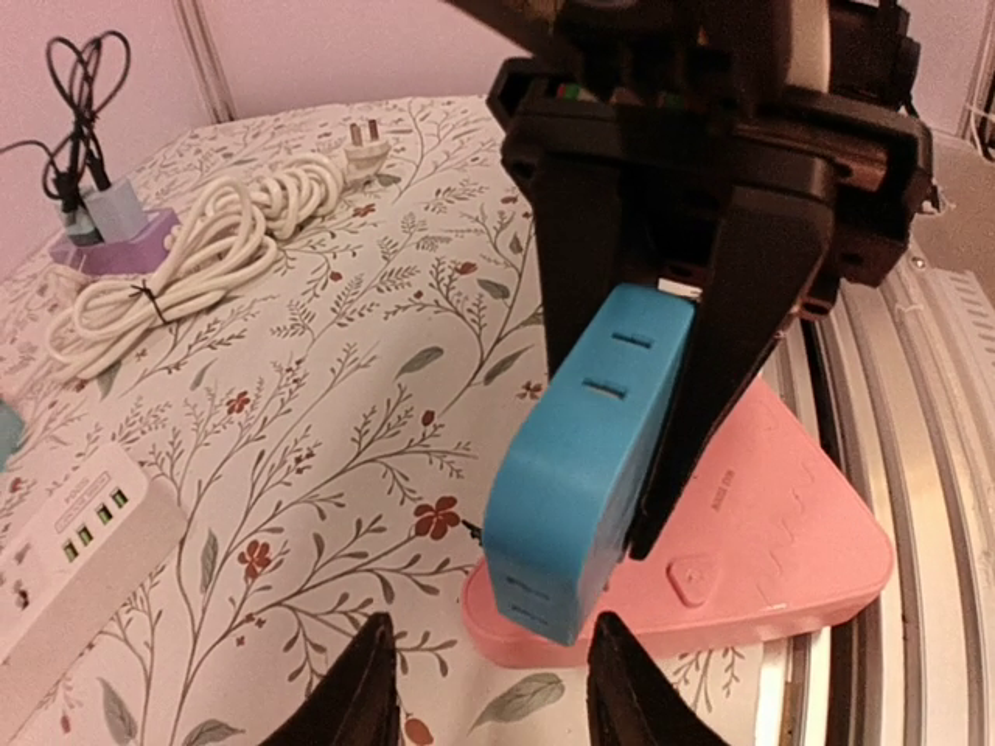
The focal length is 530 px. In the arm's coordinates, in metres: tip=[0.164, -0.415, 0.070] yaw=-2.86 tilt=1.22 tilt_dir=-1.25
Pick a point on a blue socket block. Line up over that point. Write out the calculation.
Blue socket block: at (565, 496)
Going straight down, the gripper lands at: (515, 695)
Offset right in the image ≈ 0.014 m
Offset up in the image ≈ 0.008 m
Image right, in the arm's axes = (cos(yaw), sin(yaw)) = (cos(-2.86), sin(-2.86)) = (-0.961, -0.278)
Image up, in the arm's axes = (-sin(yaw), cos(yaw)) = (0.278, -0.961)
Move = offset right · image right + offset up · image up = 0.014 · (-0.961, -0.278) + 0.008 · (0.278, -0.961) = (-0.011, -0.012) m
Goal = tip + move = (0.164, -0.415) + (-0.011, -0.012) = (0.153, -0.427) m
Distance to move = √((-0.011)² + (-0.012)²) = 0.016 m
Lined up before the move (within 0.02 m)? 0.016 < 0.02, so yes
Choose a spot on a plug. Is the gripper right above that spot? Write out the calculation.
Plug: at (364, 159)
Going straight down, the gripper lands at: (515, 695)
Offset right in the image ≈ -0.103 m
Offset up in the image ≈ 0.344 m
Image right, in the arm's axes = (cos(yaw), sin(yaw)) = (cos(-2.86), sin(-2.86)) = (-0.961, -0.278)
Image up, in the arm's axes = (-sin(yaw), cos(yaw)) = (0.278, -0.961)
Move = offset right · image right + offset up · image up = -0.103 · (-0.961, -0.278) + 0.344 · (0.278, -0.961) = (0.195, -0.302) m
Goal = tip + move = (0.164, -0.415) + (0.195, -0.302) = (0.359, -0.717) m
Distance to move = √(0.195² + (-0.302)²) = 0.359 m
Lined up (within 0.02 m)? 0.359 ≥ 0.02, so no
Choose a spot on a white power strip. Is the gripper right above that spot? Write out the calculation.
White power strip: at (112, 524)
Going straight down, the gripper lands at: (515, 695)
Offset right in the image ≈ -0.150 m
Offset up in the image ≈ 0.041 m
Image right, in the arm's axes = (cos(yaw), sin(yaw)) = (cos(-2.86), sin(-2.86)) = (-0.961, -0.278)
Image up, in the arm's axes = (-sin(yaw), cos(yaw)) = (0.278, -0.961)
Move = offset right · image right + offset up · image up = -0.150 · (-0.961, -0.278) + 0.041 · (0.278, -0.961) = (0.156, 0.002) m
Goal = tip + move = (0.164, -0.415) + (0.156, 0.002) = (0.320, -0.413) m
Distance to move = √(0.156² + 0.002²) = 0.156 m
Lined up (within 0.02 m)? 0.156 ≥ 0.02, so no
